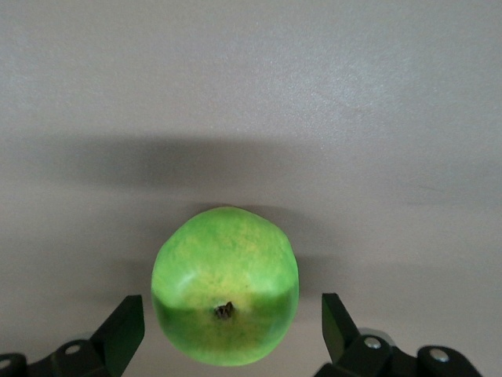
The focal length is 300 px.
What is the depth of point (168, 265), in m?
0.140
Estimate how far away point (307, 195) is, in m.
0.189
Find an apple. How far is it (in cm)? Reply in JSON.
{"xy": [225, 272], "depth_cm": 13.2}
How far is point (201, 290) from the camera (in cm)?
13.2
